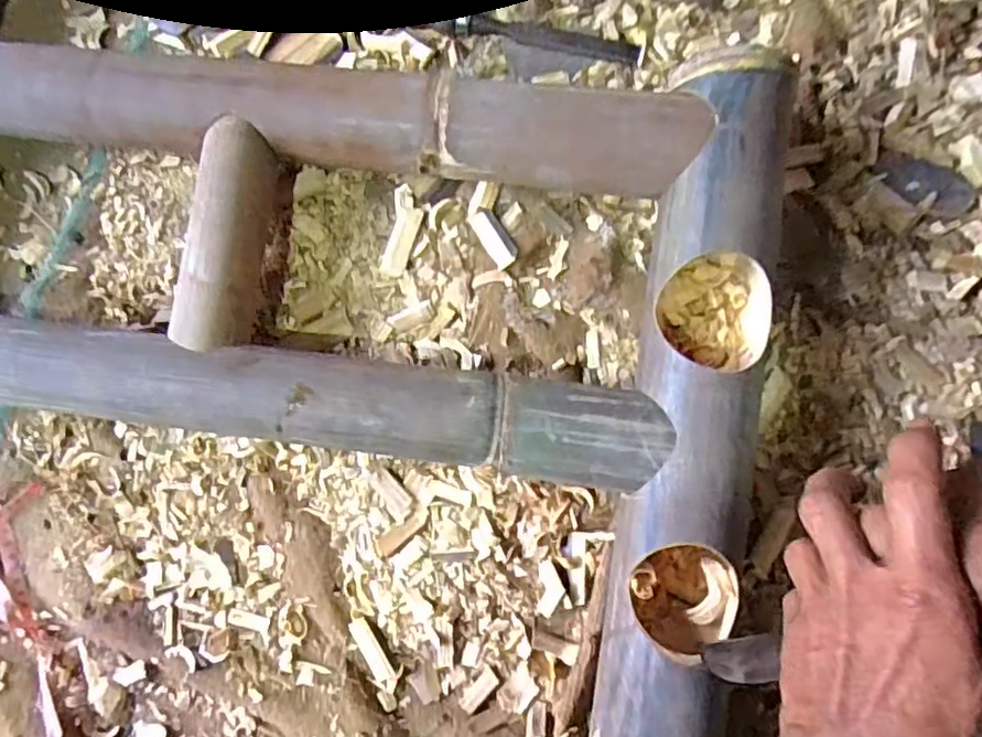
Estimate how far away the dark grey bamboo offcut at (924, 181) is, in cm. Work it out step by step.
Endpoints: (879, 158), (972, 207)
Physical span ~ 7.7 cm
Span in pixels = sqrt((972 - 879)**2 + (207 - 158)**2) = 105 px
Focal length ~ 660 px
Depth = focal length * physical span / span in pixels = 660 * 7.7 / 105 = 48.4 cm
